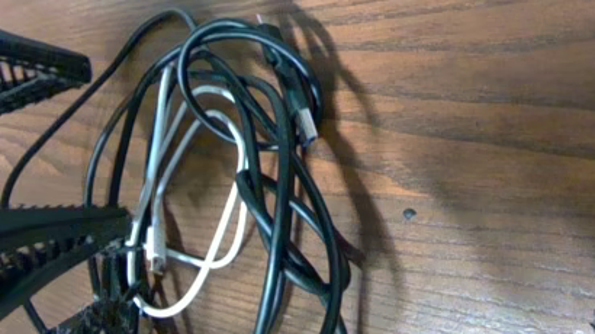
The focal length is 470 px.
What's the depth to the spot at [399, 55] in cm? 17.9
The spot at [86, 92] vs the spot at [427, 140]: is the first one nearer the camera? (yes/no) No
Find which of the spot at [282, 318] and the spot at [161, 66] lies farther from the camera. spot at [161, 66]
